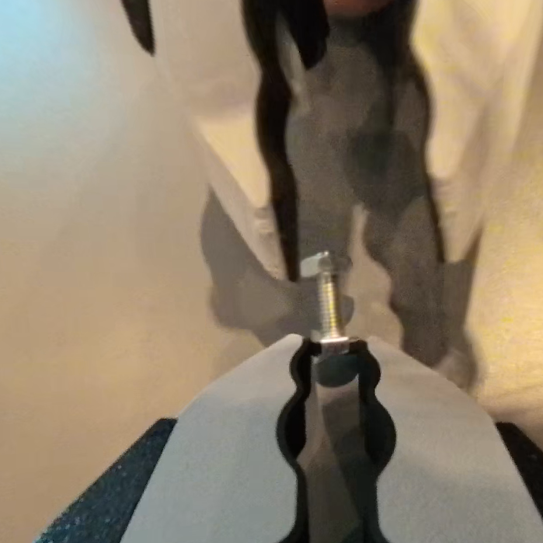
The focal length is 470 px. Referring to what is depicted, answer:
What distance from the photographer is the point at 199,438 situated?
0.289 feet

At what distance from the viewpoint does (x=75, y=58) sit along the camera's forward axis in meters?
0.27

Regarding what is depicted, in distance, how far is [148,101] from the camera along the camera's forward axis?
0.781 ft

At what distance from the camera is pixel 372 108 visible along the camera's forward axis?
0.621ft

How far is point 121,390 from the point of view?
0.17 m

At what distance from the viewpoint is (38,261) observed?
0.22 meters

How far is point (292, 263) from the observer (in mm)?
122

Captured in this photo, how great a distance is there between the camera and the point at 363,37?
208mm
